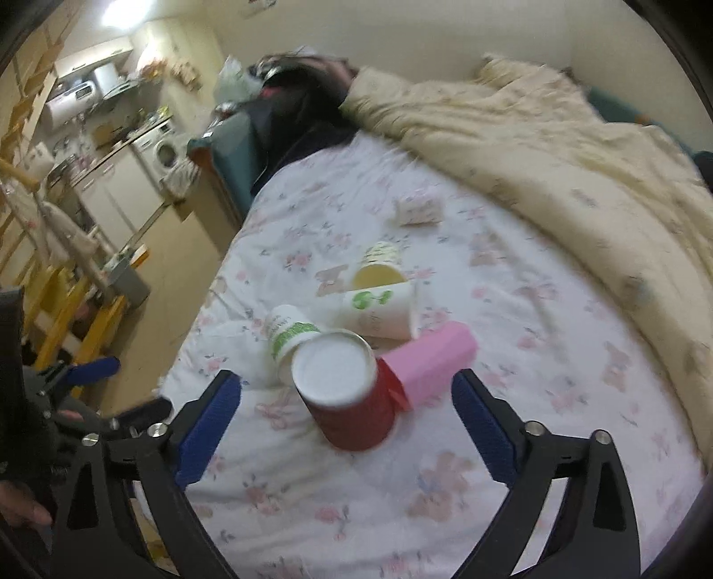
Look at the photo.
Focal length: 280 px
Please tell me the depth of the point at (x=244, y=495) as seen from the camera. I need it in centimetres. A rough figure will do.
22
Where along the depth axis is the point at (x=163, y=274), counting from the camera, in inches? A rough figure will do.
55
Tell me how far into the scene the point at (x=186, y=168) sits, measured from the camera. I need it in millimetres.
711
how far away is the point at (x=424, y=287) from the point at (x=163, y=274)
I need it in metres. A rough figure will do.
1.61
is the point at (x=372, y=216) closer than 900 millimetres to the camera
yes
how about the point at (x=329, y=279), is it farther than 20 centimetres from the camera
yes
